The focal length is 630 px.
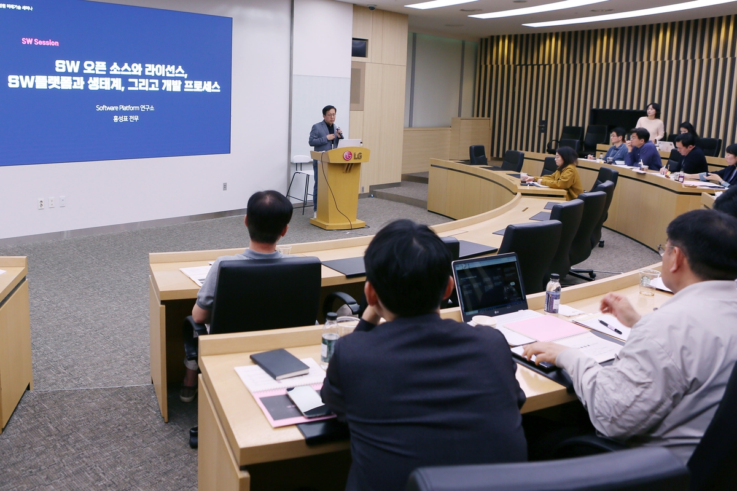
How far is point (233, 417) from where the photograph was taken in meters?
1.78

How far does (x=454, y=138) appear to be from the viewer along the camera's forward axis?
15.1 m

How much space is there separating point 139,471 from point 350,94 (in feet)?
28.4

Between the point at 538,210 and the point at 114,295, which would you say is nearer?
the point at 114,295

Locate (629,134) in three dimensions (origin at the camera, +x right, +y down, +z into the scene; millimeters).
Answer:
(5007, -2123, 12062)

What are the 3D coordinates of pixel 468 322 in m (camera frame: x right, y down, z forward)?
(0.41, 0.32, 2.59)

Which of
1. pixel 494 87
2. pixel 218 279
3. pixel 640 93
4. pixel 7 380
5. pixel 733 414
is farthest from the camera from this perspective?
pixel 494 87

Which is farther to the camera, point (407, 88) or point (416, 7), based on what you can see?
point (407, 88)

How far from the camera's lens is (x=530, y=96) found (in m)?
14.7

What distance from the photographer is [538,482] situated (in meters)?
0.92

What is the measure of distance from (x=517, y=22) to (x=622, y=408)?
38.4 feet

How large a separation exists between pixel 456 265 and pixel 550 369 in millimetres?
599

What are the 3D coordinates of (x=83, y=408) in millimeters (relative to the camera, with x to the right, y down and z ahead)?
(-1503, 859, 3316)

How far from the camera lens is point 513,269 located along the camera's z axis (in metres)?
2.76

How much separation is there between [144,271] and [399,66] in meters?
7.01

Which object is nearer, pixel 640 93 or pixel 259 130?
pixel 259 130

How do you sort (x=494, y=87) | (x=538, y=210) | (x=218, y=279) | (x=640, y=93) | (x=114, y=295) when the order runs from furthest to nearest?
(x=494, y=87), (x=640, y=93), (x=538, y=210), (x=114, y=295), (x=218, y=279)

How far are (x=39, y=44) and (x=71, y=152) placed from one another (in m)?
1.21

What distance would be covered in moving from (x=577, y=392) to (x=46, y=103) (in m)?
6.86

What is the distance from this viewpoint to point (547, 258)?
4191 millimetres

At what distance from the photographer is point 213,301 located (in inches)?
106

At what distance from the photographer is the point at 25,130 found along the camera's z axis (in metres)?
6.84

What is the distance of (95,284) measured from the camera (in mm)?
5578
